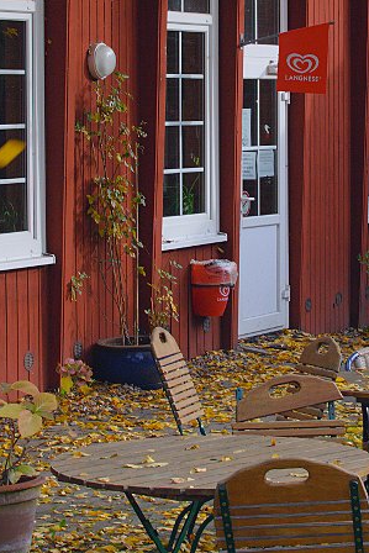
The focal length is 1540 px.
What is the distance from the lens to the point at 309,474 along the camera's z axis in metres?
4.67

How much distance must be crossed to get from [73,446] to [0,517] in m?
2.23

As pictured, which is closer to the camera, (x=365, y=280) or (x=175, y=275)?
(x=175, y=275)

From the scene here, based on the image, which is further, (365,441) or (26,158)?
(26,158)

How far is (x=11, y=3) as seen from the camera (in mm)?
10247

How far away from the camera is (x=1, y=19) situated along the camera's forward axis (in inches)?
402

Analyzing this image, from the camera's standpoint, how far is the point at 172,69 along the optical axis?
12.0 m

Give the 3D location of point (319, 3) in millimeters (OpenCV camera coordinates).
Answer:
(1215, -2470, 13861)

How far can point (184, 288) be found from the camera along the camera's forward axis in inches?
477

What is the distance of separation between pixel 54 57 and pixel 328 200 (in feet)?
14.1

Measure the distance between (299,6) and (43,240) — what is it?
4.08 metres

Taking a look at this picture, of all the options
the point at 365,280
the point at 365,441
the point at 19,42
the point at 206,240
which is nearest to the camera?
the point at 365,441

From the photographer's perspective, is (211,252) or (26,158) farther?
(211,252)

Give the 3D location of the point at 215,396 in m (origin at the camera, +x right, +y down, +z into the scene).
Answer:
(0.22, 0.85, 10.88)

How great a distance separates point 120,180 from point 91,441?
2.39 m

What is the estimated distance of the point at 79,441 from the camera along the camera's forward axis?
9.37 metres

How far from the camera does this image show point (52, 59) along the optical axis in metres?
10.5

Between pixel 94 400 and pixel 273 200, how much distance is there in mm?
3600

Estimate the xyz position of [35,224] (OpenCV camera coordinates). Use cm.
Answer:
(-102, -36, 1058)

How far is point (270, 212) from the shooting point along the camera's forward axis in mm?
13527

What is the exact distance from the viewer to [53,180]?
10601 mm

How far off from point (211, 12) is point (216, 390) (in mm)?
3232

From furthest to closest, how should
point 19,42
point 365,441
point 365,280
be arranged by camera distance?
point 365,280, point 19,42, point 365,441
